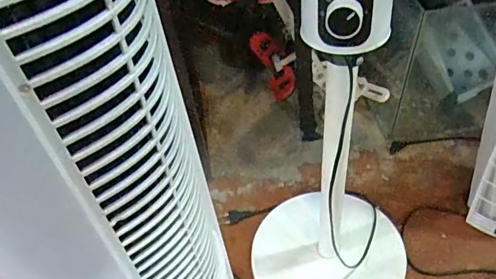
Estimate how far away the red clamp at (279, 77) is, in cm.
104.2
